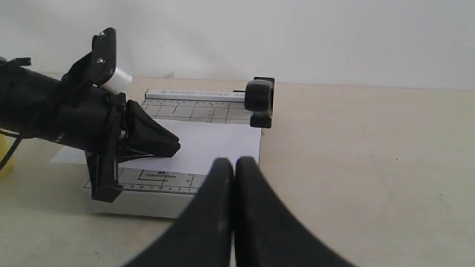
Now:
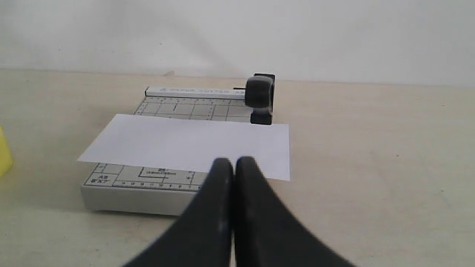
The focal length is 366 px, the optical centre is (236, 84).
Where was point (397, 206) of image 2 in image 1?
[397, 209]
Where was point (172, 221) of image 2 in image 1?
[170, 223]
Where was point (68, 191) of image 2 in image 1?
[67, 193]
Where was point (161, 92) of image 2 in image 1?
[161, 95]
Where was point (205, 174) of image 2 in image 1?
[204, 176]
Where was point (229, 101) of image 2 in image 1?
[228, 104]
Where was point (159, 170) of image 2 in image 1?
[159, 173]
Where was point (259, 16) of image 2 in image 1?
[258, 18]
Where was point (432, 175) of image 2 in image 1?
[432, 178]
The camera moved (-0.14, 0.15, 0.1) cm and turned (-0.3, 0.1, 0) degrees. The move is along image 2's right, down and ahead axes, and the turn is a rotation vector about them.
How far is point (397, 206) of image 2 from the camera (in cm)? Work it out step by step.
Match in image 1: (397, 209)
Lens distortion: small
Without the rotation = (397, 209) rotated by (0.3, -0.1, 0) degrees = (396, 207)
Parallax in x = 396 − 397 = -1 px, too small to triangulate
Estimated depth ≈ 40.6 cm
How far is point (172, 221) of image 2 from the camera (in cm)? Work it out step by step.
Match in image 1: (170, 223)
Lens distortion: small
Without the rotation = (170, 223) rotated by (0.3, -0.1, 0) degrees = (169, 221)
Parallax in x = 169 − 172 = -3 px, too small to triangulate
Estimated depth ≈ 39.3 cm
